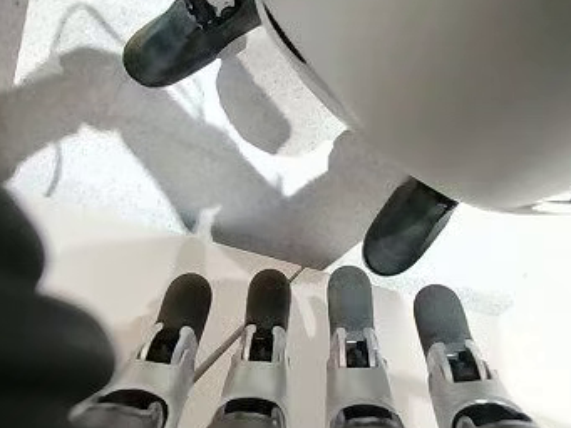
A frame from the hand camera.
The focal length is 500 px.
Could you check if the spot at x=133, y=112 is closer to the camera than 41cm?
no
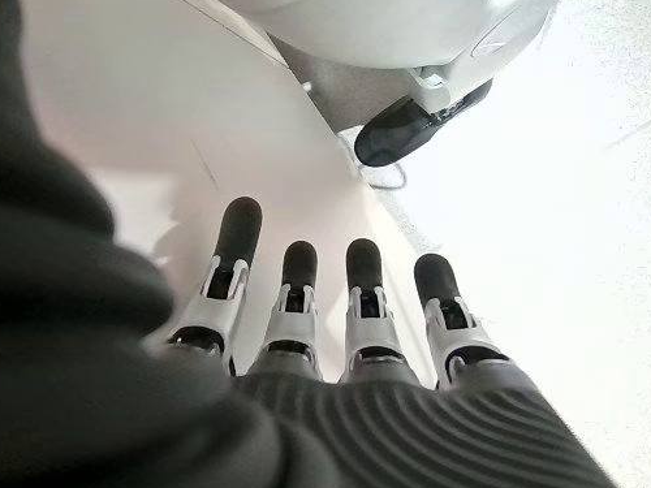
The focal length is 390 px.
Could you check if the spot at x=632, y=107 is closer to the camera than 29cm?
no
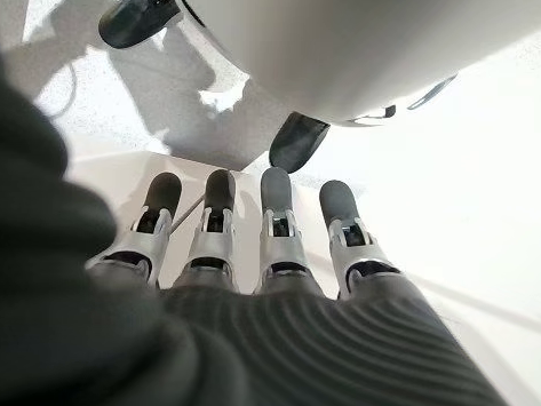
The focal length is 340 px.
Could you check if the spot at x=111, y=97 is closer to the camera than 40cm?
no
